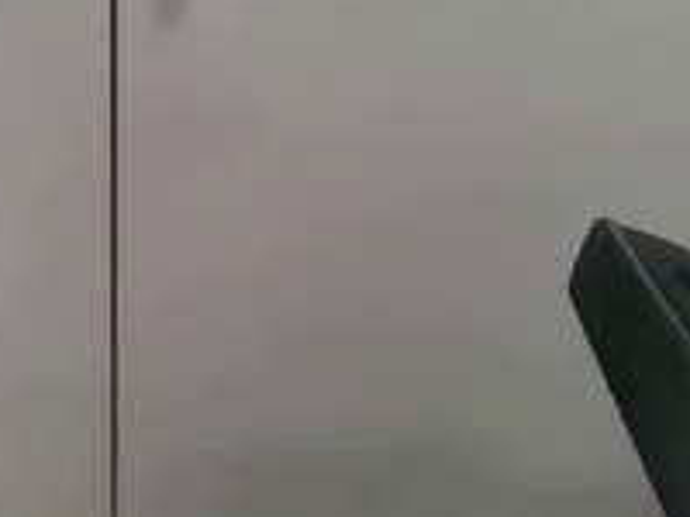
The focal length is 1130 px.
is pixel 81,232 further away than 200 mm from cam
Yes
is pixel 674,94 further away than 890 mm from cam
No
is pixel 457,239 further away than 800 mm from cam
No
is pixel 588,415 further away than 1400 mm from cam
No
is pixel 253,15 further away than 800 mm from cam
No
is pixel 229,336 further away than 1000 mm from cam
No
